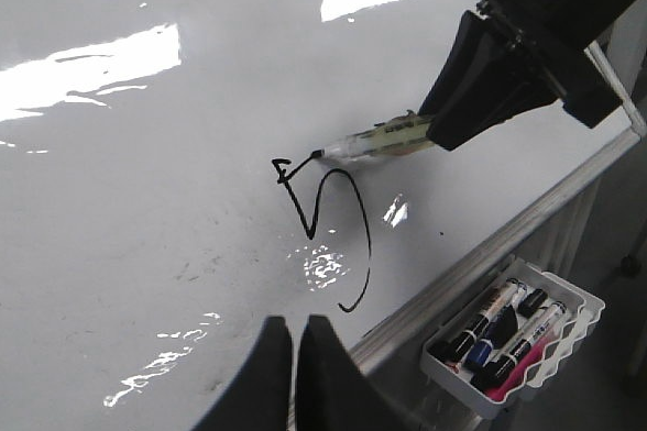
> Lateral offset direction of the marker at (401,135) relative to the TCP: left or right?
Right
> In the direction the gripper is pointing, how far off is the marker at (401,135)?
About 24.0 centimetres
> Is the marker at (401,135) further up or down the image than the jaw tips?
Up
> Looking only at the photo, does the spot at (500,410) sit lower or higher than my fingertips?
Lower
